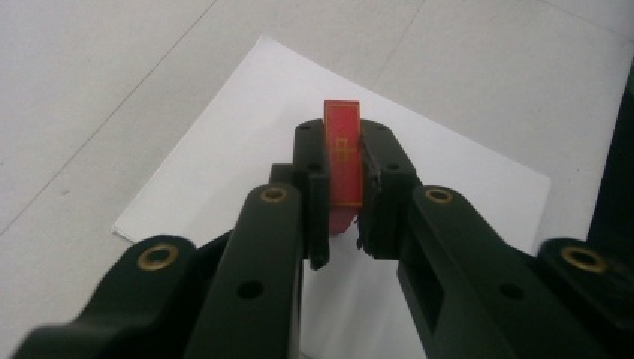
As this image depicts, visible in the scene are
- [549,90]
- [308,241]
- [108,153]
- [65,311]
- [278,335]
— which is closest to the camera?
[278,335]

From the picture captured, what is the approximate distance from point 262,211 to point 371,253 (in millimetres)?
37

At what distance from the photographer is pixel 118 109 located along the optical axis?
5.56 inches

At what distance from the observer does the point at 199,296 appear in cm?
6.6

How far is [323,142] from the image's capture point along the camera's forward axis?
4.07 inches

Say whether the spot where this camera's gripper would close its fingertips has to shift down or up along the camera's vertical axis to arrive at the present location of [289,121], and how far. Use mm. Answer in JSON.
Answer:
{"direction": "up", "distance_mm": 21}

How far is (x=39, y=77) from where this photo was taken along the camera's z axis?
14.5 cm

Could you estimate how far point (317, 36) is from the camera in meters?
0.160

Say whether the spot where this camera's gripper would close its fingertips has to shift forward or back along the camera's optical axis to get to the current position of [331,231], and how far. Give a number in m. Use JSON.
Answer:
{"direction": "forward", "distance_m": 0.018}

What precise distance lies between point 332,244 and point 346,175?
1.34 inches

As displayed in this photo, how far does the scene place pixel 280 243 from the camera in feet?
0.211

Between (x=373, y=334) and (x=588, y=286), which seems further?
(x=373, y=334)

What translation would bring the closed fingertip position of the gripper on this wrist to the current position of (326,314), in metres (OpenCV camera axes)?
(-0.001, 0.053, 0.009)

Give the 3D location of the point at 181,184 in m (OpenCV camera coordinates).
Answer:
(-0.054, 0.002, 0.130)

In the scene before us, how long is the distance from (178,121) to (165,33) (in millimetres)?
50

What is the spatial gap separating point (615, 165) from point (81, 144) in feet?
0.770

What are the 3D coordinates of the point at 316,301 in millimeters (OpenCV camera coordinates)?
(0, 44, 118)

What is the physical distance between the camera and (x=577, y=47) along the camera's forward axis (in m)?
0.167

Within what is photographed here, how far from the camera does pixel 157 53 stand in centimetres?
15.2

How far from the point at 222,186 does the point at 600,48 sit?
0.202 m

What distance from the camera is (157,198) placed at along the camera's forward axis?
0.128 metres

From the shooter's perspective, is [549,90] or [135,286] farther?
[549,90]

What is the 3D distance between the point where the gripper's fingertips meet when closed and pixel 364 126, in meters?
0.019

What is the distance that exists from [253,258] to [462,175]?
109 mm

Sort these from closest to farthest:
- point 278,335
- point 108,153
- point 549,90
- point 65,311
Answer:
point 278,335, point 65,311, point 108,153, point 549,90

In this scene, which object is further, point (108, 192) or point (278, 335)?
point (108, 192)

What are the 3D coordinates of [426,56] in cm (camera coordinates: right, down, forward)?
(5.4, -6.1, 16.0)
